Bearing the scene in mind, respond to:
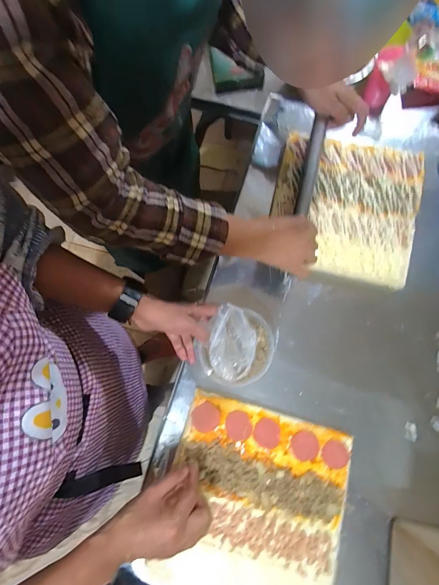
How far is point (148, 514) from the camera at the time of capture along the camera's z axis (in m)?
0.346

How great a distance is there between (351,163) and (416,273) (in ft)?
0.761

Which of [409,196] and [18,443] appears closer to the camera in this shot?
[18,443]

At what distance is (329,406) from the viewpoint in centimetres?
48.7

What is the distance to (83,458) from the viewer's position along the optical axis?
1.291 feet

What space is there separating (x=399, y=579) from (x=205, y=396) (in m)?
0.351

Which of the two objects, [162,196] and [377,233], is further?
[377,233]

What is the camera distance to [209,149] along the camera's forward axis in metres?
1.468

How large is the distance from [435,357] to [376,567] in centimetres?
32.5

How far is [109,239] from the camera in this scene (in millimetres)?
344

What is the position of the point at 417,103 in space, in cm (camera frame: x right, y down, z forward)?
(45.9, -43.8, 68.8)

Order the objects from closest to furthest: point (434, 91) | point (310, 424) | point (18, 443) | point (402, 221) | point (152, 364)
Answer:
point (18, 443)
point (310, 424)
point (402, 221)
point (434, 91)
point (152, 364)

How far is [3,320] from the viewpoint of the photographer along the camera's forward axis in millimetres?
206

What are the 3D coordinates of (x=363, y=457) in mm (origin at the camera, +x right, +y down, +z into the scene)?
(221, 255, 458)

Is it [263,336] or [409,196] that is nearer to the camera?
[263,336]

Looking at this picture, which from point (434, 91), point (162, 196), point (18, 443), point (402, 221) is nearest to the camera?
point (18, 443)

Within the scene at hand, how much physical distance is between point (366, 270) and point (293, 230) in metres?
0.185

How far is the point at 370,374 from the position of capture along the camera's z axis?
1.648ft

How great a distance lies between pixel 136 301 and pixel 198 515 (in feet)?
0.897

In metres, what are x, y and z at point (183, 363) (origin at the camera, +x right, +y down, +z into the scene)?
(-0.059, 0.118, 0.490)

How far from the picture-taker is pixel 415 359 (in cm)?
50.6

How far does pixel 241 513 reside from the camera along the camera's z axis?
42.3 cm

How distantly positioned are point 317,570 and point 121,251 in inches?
31.37
